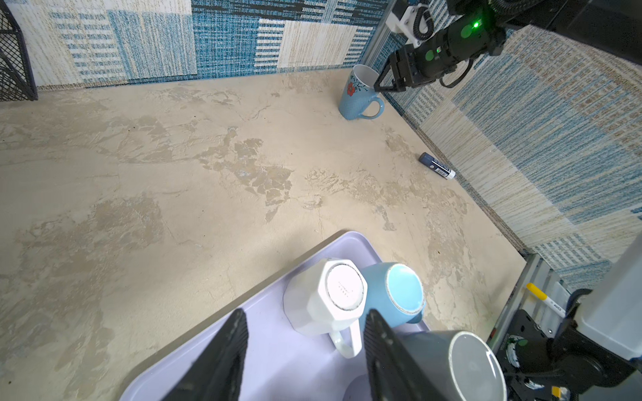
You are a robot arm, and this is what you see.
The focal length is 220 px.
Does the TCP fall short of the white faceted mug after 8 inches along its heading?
no

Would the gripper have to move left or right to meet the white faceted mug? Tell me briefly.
Going by the photo, right.

